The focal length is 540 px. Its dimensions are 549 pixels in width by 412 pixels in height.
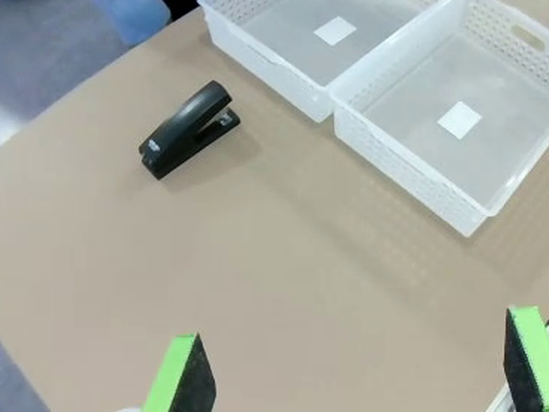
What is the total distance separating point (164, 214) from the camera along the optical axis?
1.868ft

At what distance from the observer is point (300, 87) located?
591 millimetres

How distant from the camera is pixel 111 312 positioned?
517 millimetres

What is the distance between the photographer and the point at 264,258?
1.788 feet

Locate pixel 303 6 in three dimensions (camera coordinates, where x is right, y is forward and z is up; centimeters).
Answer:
(3.8, 72.1, 27.8)

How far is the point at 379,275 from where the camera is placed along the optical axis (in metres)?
0.534

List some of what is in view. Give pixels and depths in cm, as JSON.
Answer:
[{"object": "stapler", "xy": [190, 129], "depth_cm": 56.8}]

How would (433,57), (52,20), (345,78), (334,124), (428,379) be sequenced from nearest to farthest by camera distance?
(428,379) < (345,78) < (334,124) < (433,57) < (52,20)

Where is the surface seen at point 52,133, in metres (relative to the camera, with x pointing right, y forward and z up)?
(-0.271, 0.620, 0.085)

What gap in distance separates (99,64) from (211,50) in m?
1.377

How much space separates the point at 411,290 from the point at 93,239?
334mm

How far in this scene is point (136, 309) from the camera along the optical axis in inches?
20.44

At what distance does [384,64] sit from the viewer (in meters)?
0.607

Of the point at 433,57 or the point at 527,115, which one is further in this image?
the point at 433,57

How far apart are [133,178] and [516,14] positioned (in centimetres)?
51.7

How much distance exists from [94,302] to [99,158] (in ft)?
0.564

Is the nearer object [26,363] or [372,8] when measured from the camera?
[26,363]

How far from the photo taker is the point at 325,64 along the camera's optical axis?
0.668m
